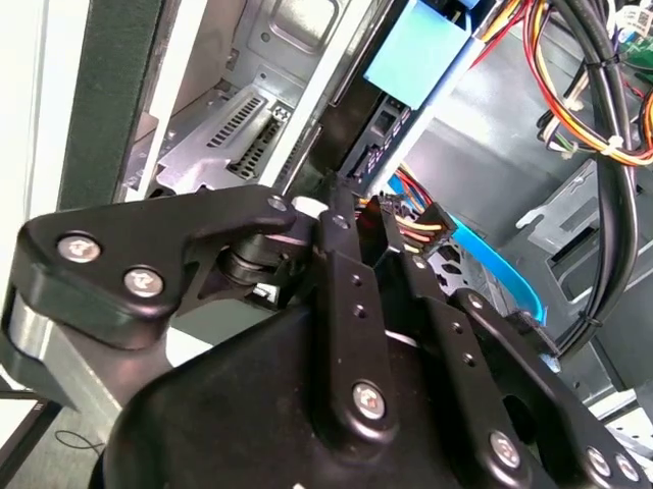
Need the farther of pixel [270, 44] and pixel [316, 167] from the camera. Answer: Pixel [270, 44]
Does pixel [542, 208] fall at a range of less than 50 centimeters from the camera? Yes or no? Answer: Yes
camera distance: pixel [159, 181] less than pixel [561, 468]? Yes or no? Answer: No
What depth does the camera see pixel [253, 109] at? Give it in cm. Answer: Around 25.3 centimeters
In the actual world, pixel [253, 109] is how far from pixel [117, 146]? Give it in cm. Answer: Around 13.4 centimeters
